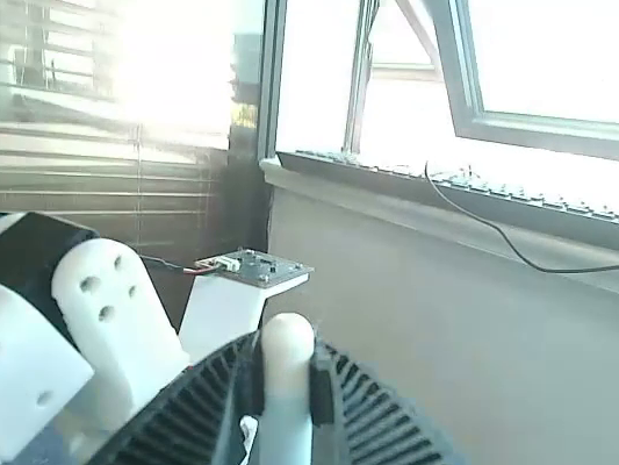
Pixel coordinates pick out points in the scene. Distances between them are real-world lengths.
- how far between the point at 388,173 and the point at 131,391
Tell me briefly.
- Approximately 16.0 inches.
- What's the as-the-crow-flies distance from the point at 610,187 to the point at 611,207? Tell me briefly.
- Close to 15.5 inches.
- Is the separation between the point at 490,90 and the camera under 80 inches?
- yes
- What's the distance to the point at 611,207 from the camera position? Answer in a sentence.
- I'd estimate 16.7 inches.
